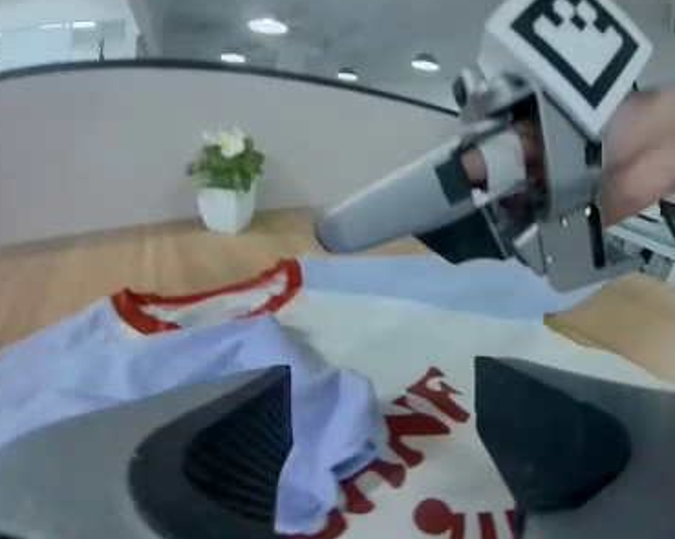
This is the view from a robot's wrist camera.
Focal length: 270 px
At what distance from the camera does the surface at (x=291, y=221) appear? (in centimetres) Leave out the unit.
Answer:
46.7
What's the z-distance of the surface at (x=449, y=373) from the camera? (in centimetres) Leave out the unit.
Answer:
19.7
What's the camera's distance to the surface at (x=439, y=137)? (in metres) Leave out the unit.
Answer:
0.656
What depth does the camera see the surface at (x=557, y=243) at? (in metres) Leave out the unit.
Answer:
0.113
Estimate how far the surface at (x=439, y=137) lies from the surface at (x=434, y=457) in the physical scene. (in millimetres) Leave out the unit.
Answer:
728
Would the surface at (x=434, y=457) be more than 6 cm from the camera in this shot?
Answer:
Yes.
